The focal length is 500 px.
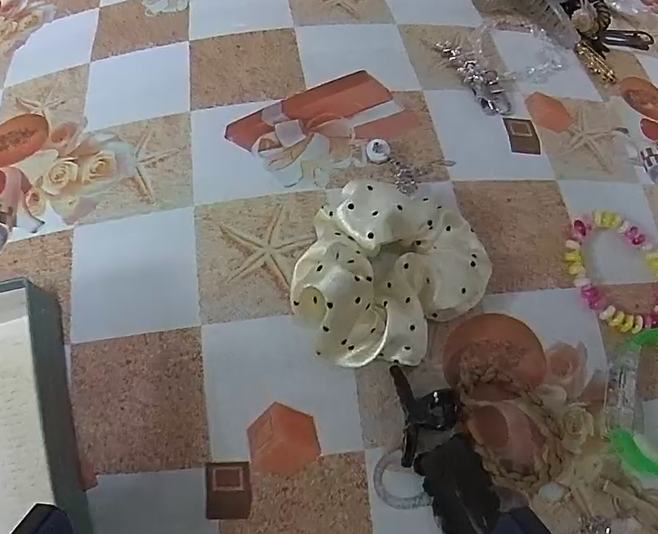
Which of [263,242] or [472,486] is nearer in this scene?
[472,486]

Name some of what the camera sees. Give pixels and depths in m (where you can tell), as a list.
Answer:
- silver chain [480, 68]
- cream polka-dot scrunchie [391, 281]: 0.208 m
- black clip [448, 491]: 0.196 m
- small silver charm [404, 172]: 0.263 m

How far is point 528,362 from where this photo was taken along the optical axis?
22.7cm

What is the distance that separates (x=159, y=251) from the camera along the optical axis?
240mm

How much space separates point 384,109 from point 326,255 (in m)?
0.118

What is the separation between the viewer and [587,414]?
0.219 m

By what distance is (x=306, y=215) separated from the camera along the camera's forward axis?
0.250 metres

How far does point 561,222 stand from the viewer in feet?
0.848

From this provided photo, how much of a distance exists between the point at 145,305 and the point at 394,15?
24.8cm

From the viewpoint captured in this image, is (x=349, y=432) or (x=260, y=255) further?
(x=260, y=255)

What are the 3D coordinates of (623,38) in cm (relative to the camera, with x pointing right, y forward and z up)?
(23.8, 33.0, 19.6)

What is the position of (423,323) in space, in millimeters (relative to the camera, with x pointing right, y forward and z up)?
(39, 207, -23)

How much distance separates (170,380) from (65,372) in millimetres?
52

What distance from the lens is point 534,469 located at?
0.208 meters

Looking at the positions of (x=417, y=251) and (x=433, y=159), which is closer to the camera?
(x=417, y=251)

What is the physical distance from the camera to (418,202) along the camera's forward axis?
22.7 cm

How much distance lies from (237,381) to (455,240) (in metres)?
0.120

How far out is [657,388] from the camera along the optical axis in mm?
226
